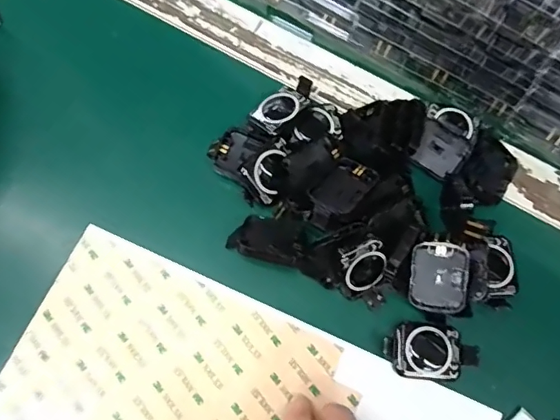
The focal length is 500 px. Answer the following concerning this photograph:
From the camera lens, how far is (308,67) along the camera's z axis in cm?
36.9

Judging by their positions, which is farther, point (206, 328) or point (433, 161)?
point (433, 161)

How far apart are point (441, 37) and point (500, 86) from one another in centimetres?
5.3

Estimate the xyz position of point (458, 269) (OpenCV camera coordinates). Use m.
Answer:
(0.109, 0.036, 0.305)

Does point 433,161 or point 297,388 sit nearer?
point 297,388

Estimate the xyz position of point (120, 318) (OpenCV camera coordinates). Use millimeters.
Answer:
(-98, 67, 308)

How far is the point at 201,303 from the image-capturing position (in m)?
0.312

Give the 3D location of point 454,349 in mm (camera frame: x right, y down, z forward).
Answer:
(105, 84, 301)

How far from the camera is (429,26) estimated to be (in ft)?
1.087

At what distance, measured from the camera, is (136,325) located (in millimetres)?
307

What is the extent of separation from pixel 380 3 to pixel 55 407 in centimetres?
32.2

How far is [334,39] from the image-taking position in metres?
0.371

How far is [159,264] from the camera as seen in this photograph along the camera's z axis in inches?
12.61

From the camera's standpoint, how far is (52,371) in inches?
11.70

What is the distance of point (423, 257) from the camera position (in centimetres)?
31.4

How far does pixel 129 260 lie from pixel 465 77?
257 mm

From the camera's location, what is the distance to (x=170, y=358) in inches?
11.87

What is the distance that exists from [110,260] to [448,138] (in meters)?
0.238

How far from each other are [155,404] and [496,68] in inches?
11.61

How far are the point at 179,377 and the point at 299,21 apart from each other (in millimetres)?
264
